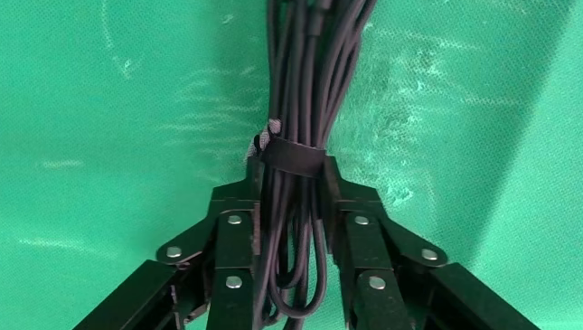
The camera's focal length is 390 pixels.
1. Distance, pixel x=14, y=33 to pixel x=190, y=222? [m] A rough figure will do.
0.11m
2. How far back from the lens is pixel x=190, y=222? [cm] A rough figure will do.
19cm
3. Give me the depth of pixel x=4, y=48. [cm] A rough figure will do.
17cm
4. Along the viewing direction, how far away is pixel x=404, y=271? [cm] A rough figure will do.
11cm
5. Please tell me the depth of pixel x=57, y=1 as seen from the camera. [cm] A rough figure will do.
16cm
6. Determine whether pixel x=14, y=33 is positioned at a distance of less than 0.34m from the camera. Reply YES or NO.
YES
